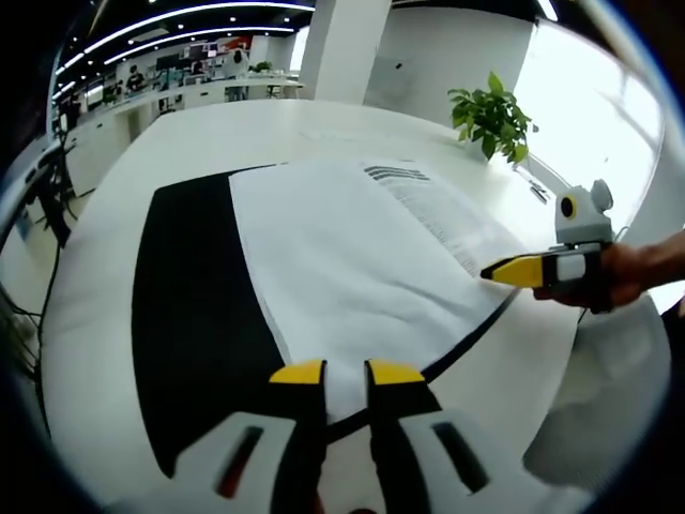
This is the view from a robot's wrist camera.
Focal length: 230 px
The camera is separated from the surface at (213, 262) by 165 millimeters.
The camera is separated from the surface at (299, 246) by 194 millimeters.
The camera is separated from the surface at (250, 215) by 212 millimeters.
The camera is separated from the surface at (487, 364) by 148 millimeters.
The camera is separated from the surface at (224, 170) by 270 millimeters.
